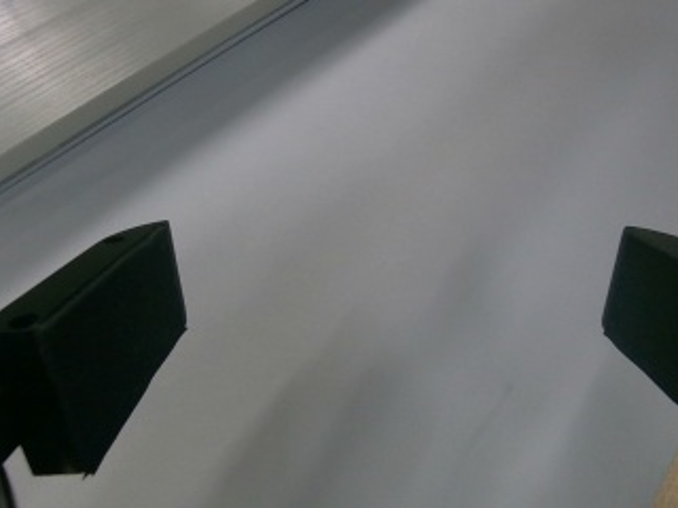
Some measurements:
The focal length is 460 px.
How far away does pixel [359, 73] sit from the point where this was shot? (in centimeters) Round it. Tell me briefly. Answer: Pixel [359, 73] sits about 22 centimetres away.
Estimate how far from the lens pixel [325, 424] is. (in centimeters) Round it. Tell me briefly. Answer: 13 centimetres, roughly.
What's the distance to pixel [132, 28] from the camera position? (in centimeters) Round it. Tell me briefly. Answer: 22 centimetres.
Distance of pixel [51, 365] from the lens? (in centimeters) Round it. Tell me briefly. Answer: 6 centimetres, roughly.
